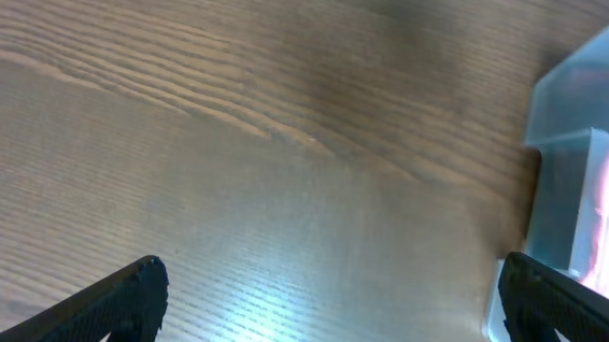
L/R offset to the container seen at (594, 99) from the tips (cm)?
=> 16.8 cm right, roughly.
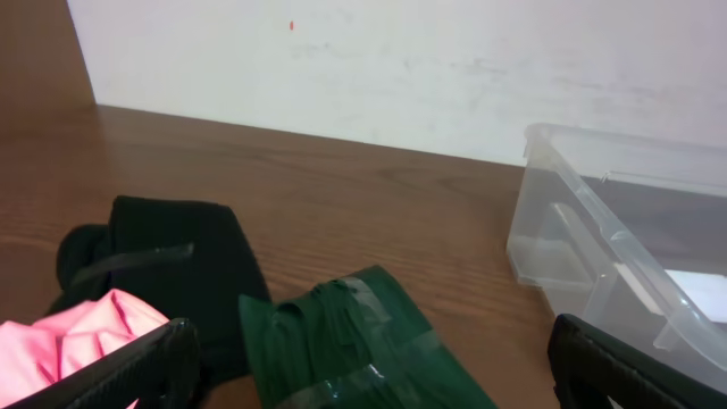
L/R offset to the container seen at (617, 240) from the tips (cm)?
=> 14.2 cm right, roughly.
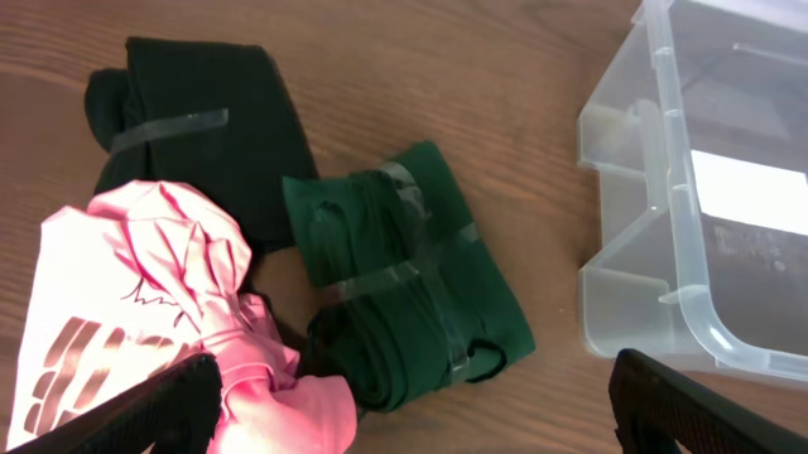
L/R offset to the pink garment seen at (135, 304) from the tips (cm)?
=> 15.6 cm left, roughly.
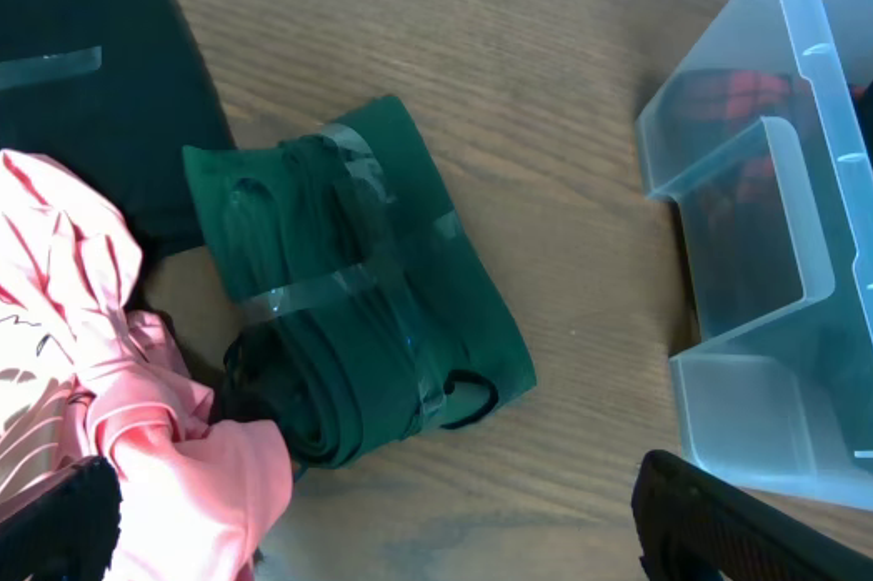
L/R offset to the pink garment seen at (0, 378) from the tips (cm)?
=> 15.0 cm left, roughly.
